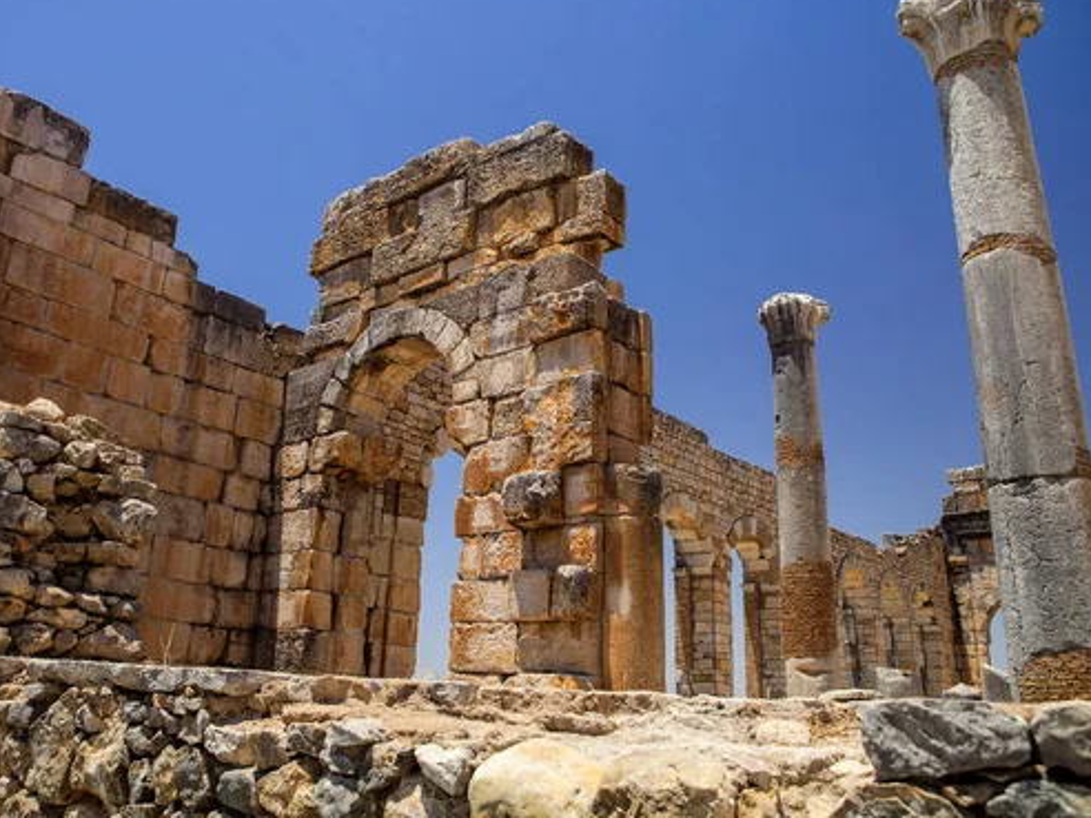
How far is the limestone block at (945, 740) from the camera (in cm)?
173.3
